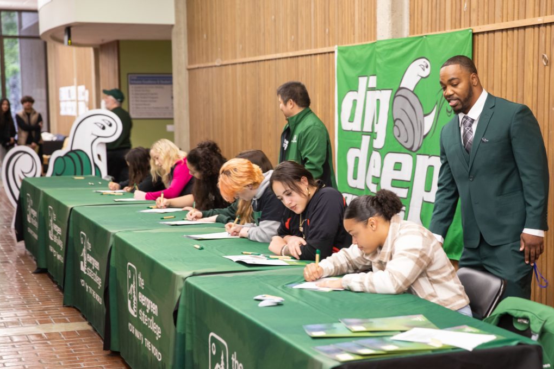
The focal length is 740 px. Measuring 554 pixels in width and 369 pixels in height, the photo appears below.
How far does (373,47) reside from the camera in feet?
19.8

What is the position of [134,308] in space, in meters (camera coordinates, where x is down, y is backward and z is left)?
(0.68, -4.05, 0.79)

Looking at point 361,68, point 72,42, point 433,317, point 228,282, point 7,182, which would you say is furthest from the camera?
point 72,42

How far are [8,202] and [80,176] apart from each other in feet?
14.6

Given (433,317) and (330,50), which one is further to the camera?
(330,50)

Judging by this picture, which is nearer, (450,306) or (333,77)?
(450,306)

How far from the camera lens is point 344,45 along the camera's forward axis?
6559mm

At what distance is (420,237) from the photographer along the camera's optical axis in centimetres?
282

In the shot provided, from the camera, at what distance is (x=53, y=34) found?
1247cm

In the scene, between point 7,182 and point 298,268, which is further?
point 7,182

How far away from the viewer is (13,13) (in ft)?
70.7

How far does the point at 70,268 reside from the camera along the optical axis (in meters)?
5.65

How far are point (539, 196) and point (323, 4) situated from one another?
13.8 feet

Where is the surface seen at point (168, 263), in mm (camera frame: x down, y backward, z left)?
(375, -3490, 516)

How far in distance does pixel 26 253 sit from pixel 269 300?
599 cm

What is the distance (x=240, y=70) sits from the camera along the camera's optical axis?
898cm

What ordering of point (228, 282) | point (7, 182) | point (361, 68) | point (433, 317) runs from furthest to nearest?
1. point (7, 182)
2. point (361, 68)
3. point (228, 282)
4. point (433, 317)

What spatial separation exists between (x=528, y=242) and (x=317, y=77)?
13.5 ft

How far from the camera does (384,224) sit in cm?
290

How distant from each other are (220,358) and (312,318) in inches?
20.7

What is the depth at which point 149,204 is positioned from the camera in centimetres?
610

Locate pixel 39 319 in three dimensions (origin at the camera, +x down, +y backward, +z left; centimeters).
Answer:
(100, -541, 175)

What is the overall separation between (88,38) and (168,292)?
34.0ft
